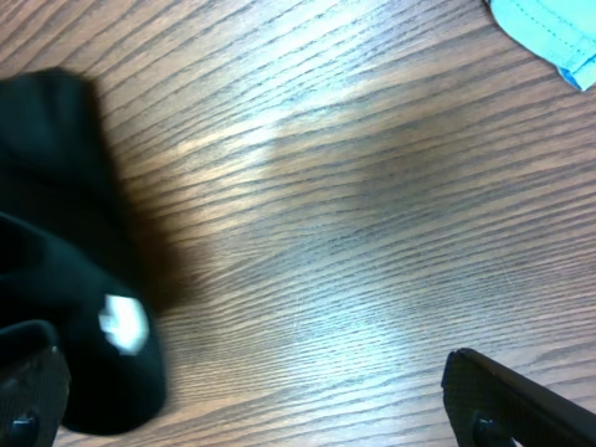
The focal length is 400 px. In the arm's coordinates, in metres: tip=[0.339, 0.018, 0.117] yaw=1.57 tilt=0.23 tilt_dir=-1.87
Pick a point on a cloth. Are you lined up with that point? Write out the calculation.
Cloth: pixel (579, 32)
Where the gripper would land: (310, 205)
Gap right in the image ≈ 0.101 m
Gap up in the image ≈ 0.080 m
Image right, in the arm's axes = (cos(yaw), sin(yaw)) = (cos(1.57), sin(1.57)) = (0.001, 1.000)
Image up, in the arm's axes = (-sin(yaw), cos(yaw)) = (-1.000, 0.001)
Move = gap right * image right + gap up * image up = 0.101 * (0.001, 1.000) + 0.080 * (-1.000, 0.001) = (-0.080, 0.101) m
New position = tip + move = (0.339, 0.018) + (-0.080, 0.101) = (0.259, 0.119) m
Length of the move = sqrt((-0.080)^2 + 0.101^2) = 0.129 m
Lined up (within 0.02 m)? 0.129 >= 0.02, so no
